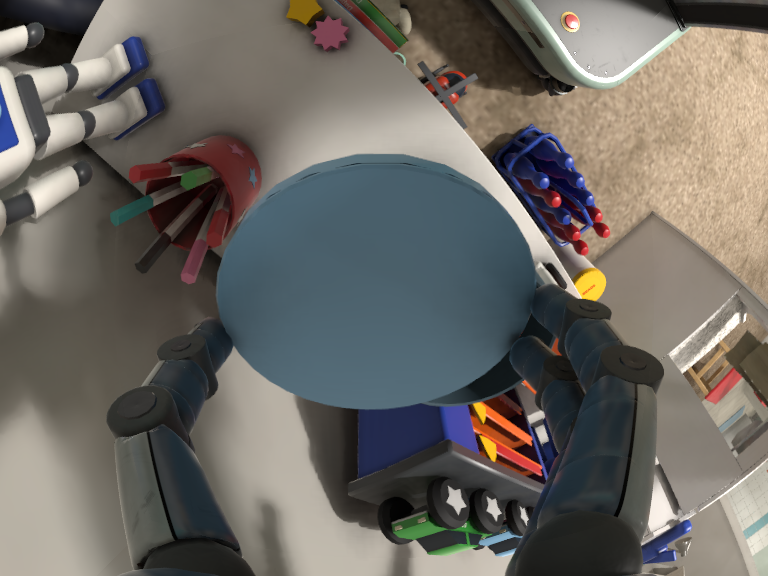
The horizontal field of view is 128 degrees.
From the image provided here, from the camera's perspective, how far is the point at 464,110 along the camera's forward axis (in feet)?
2.745

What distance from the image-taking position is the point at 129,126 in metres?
0.256

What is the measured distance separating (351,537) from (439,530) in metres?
0.099

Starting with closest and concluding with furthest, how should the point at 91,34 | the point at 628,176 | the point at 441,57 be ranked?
the point at 91,34 → the point at 441,57 → the point at 628,176

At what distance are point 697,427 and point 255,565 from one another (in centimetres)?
95.1

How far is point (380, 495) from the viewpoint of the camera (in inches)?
11.47

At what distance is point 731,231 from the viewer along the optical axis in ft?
3.438

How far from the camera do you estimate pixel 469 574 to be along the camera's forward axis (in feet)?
1.142

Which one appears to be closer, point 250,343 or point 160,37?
point 250,343

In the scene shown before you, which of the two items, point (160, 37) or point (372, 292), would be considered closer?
point (372, 292)

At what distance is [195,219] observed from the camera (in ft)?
1.044

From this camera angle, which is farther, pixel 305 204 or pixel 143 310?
pixel 143 310

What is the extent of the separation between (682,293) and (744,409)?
4317 mm

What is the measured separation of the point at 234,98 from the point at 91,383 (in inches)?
11.28

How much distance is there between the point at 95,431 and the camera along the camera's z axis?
0.564 ft

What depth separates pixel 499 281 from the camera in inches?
4.46

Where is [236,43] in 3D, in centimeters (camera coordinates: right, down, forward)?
(-14.1, -23.4, 24.9)

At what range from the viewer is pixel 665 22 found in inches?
17.35

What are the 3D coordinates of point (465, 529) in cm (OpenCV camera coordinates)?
(7.4, 22.0, 25.4)

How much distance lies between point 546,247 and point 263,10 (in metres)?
0.408

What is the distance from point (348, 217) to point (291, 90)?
0.264 m

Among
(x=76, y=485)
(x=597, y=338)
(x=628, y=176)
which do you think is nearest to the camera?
(x=597, y=338)

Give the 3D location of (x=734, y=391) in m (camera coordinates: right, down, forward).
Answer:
(3.480, 1.028, 2.023)
